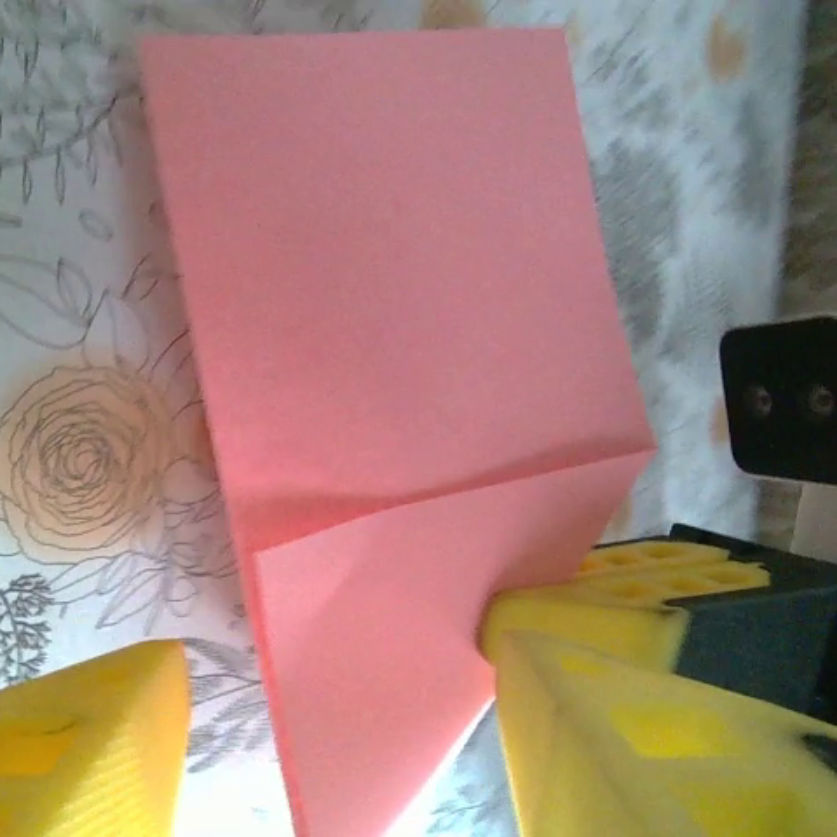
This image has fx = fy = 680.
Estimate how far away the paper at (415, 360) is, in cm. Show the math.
True span ~ 15.1 cm
Opposite edges: (346, 35), (487, 700)
Span in pixels = sqrt((487 - 346)**2 + (700 - 35)**2) = 680 px
Distance = focal length * true span / span in pixels = 680 * 15.1 / 680 = 15.1 cm
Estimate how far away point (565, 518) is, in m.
0.15
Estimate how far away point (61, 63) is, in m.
0.13
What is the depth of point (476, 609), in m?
0.15
